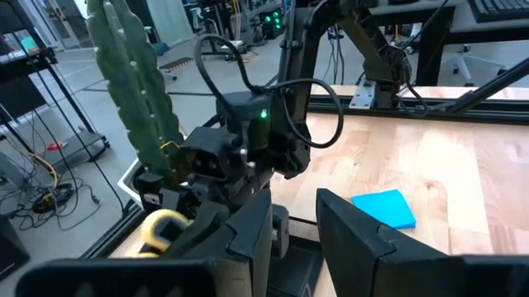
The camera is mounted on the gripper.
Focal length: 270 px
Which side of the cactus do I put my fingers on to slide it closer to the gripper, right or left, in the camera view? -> left
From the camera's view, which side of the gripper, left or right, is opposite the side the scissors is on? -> right
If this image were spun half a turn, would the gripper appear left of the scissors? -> yes
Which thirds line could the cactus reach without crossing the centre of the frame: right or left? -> left
